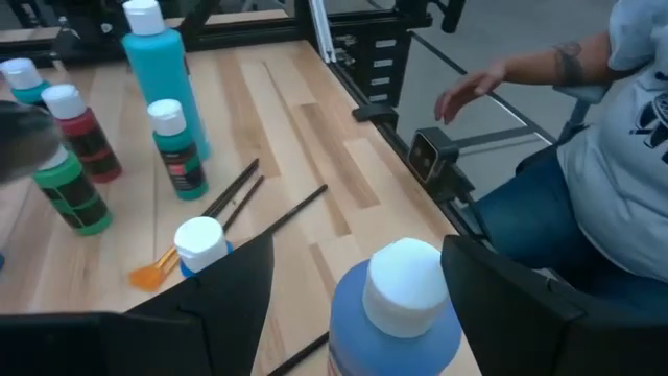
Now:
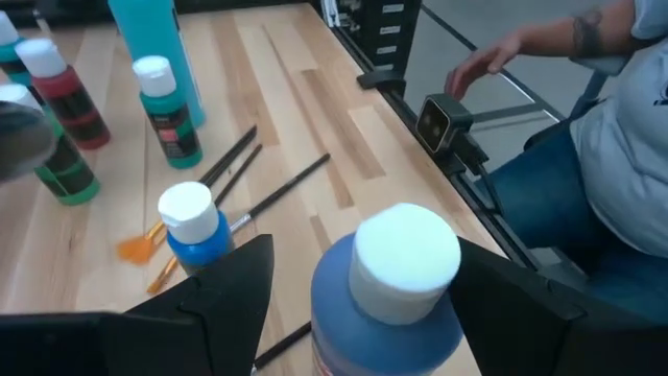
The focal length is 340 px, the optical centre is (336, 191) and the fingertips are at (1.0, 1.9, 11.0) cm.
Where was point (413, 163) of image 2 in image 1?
[406, 192]
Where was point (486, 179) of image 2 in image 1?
[473, 206]
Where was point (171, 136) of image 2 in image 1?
[180, 170]
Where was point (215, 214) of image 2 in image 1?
[225, 246]
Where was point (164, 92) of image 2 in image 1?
[175, 131]
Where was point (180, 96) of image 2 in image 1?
[189, 135]
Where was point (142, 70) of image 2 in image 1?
[156, 112]
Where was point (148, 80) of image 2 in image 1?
[162, 122]
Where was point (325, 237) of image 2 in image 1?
[324, 264]
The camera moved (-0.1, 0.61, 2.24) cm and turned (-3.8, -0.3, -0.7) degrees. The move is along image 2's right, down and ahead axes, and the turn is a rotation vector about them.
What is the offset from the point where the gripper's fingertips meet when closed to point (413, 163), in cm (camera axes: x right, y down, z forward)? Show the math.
Match in image 1: (406, 192)
Lens distortion: small
Without the rotation = (406, 192) rotated by (3.8, 0.3, 0.7) degrees = (408, 170)
Disparity in y = 170 - 163 = 7 px, too small to triangulate
Estimated depth ~ 34.5 cm
Right of the camera = (x - centre x) * depth / focal length = (413 - 336) * 34.5 / 340 = 7.8 cm
Down from the camera = (y - centre y) * depth / focal length = (163 - 191) * 34.5 / 340 = -2.8 cm
From the fingertips = (right, down, depth) - fingertips = (7.8, -2.8, 34.5) - (1.0, 1.9, 11.0) = (6.8, -4.7, 23.5) cm
Would closing now pinch that exact spot? no
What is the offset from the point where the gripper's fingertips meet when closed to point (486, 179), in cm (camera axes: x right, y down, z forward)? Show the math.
Match in image 1: (473, 206)
Lens distortion: small, but there's too little parallax to triangulate reliably
Estimated depth ~ 30.8 cm
Right of the camera ~ 13.8 cm
Down from the camera ~ -1.1 cm
From the fingertips = (right, down, depth) - fingertips = (13.8, -1.1, 30.8) - (1.0, 1.9, 11.0) = (12.8, -3.0, 19.8) cm
Would closing now pinch that exact spot? no
